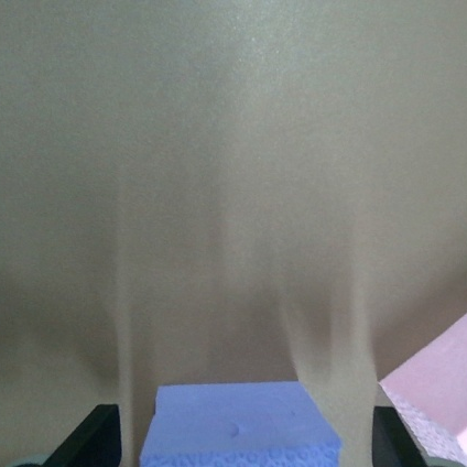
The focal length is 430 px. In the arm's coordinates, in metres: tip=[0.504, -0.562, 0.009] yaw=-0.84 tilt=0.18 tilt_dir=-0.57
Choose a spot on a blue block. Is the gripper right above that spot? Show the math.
Blue block: pixel (239, 456)
Going straight down, the gripper lands at: (246, 430)
Error right in the picture ~ -0.006 m
Error up in the picture ~ 0.011 m (as if seen from straight overhead; perspective puts the point's pixel below the landing spot)
Picture right, in the arm's axes = (cos(yaw), sin(yaw)) = (cos(-0.84), sin(-0.84)) = (0.667, -0.745)
Picture up, in the arm's axes = (-sin(yaw), cos(yaw)) = (0.745, 0.667)
Move = error right * picture right + error up * picture up = -0.006 * (0.667, -0.745) + 0.011 * (0.745, 0.667) = (0.004, 0.012) m
Goal = tip + move = (0.504, -0.562) + (0.004, 0.012) = (0.508, -0.550) m
Distance to move = sqrt(0.004**2 + 0.012**2) = 0.013 m
Lined up (within 0.02 m)? 0.013 < 0.02, so yes
